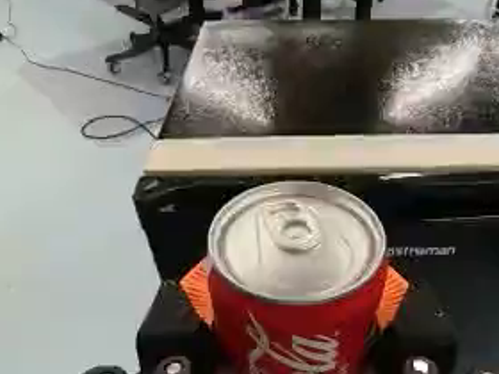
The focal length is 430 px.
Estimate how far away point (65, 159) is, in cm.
171.9
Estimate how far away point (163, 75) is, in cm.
227.8
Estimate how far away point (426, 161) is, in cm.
37.0
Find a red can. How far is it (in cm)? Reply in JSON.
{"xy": [296, 248], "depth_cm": 12.8}
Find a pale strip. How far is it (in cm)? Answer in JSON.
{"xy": [407, 152], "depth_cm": 38.1}
